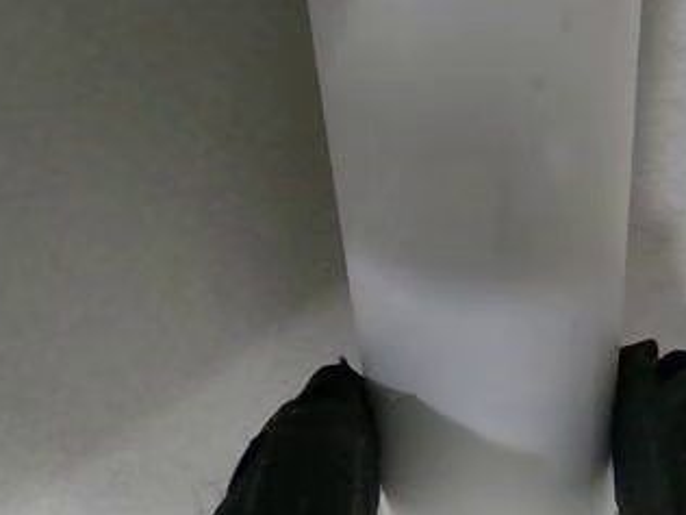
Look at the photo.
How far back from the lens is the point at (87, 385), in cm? Approximately 11.8 centimetres.
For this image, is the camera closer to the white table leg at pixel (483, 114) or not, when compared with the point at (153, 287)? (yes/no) Yes.
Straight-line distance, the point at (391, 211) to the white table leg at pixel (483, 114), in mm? It's about 12 millimetres.
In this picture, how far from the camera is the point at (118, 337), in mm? Close to 114 millimetres.
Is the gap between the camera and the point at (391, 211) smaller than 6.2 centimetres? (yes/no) No.
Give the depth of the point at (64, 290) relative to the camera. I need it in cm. About 11.0 centimetres.
